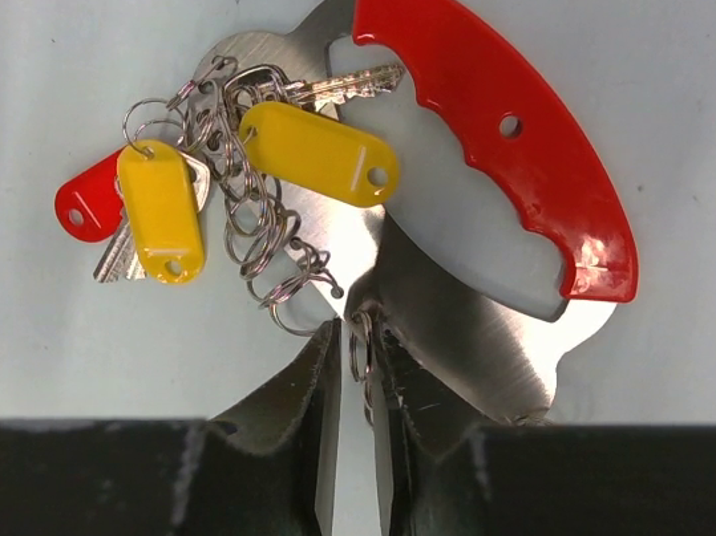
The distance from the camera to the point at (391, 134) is 16 cm.
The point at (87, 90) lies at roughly 17 cm from the camera.
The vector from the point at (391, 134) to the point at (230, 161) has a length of 5 cm.
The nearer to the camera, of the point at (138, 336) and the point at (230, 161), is the point at (230, 161).
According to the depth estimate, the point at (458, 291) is 16 cm from the camera.
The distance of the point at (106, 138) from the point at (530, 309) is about 15 cm.
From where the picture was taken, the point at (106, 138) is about 18 cm away.
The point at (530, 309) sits 16 cm from the camera.
